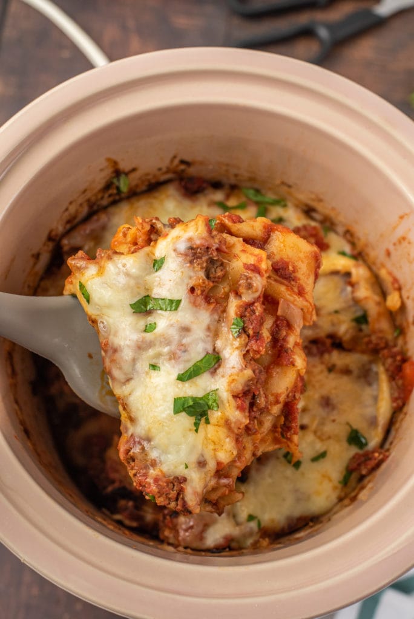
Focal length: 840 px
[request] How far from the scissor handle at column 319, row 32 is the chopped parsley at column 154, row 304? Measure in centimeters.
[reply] 25.4 centimeters.
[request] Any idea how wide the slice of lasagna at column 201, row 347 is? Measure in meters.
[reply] 0.079 meters.
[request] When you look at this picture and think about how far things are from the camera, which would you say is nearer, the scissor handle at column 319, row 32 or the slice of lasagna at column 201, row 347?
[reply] The slice of lasagna.
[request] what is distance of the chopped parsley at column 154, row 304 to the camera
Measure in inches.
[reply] 13.2 inches.
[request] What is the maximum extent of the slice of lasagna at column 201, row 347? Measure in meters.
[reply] 0.117 meters.
